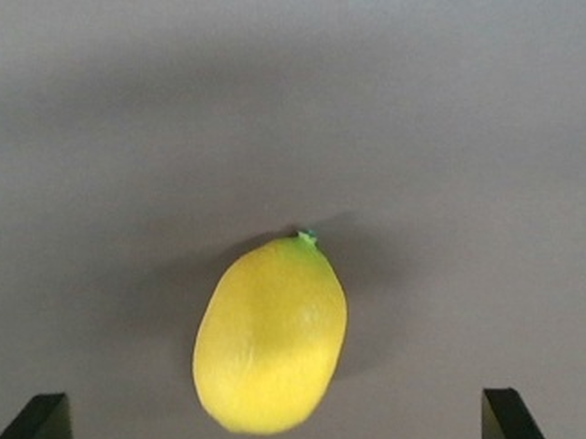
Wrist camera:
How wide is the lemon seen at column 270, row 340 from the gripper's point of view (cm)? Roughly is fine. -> roughly 6 cm
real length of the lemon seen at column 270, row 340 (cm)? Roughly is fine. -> roughly 9 cm
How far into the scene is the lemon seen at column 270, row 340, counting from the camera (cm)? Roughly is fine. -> roughly 29 cm
